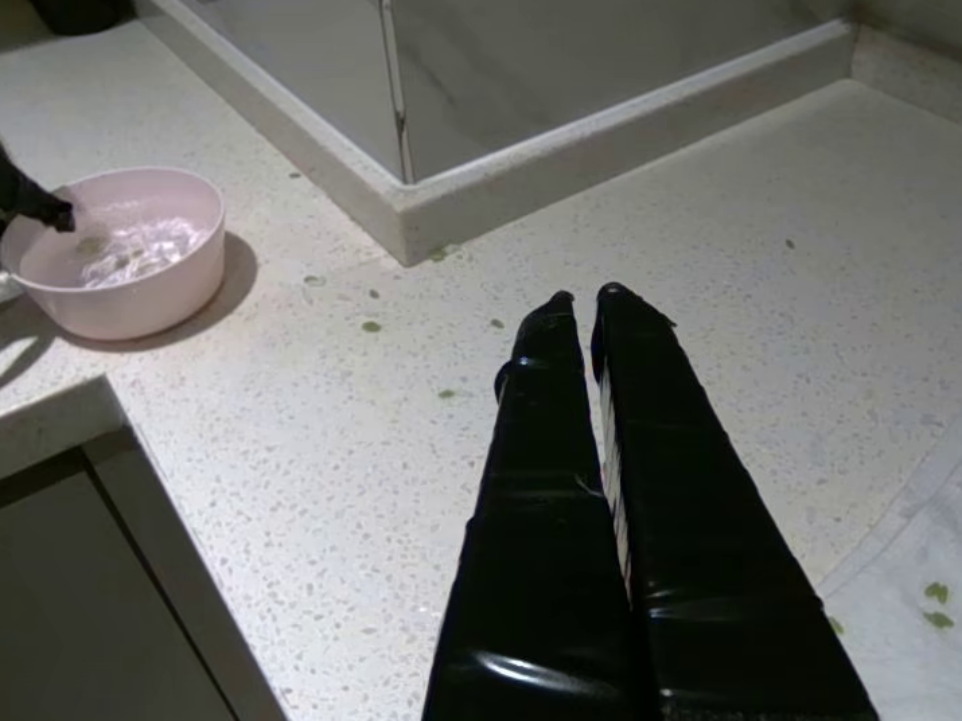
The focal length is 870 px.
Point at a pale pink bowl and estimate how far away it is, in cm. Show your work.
Pixel: (141, 306)
Edge pixels: (13, 277), (222, 235)
Size in pixels = √((222 − 13)² + (277 − 235)²) = 213 px
True size ≈ 11.8 cm
Distance from the camera = focal length × true size / size in pixels = 870 × 11.8 / 213 = 48.2 cm
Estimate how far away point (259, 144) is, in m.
0.633
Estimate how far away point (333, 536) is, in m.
0.384
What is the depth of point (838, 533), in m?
0.378
